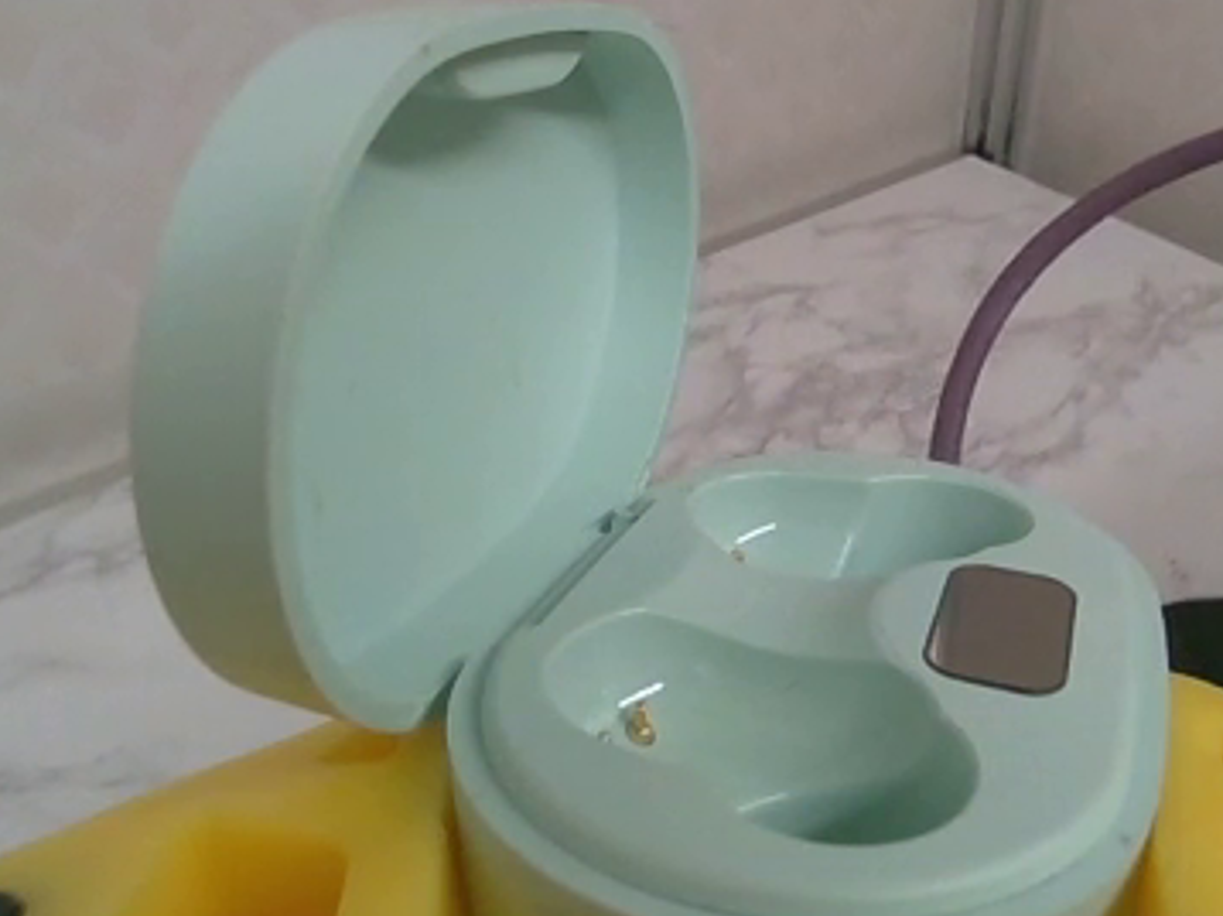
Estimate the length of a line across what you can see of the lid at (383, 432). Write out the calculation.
Real size ≈ 4.2 cm
Edge pixels: (305, 703), (507, 11)
Apparent size = √((507 − 305)² + (703 − 11)²) = 721 px
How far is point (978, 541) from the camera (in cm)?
10.4
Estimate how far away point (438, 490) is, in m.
0.095
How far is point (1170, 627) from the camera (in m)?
0.213
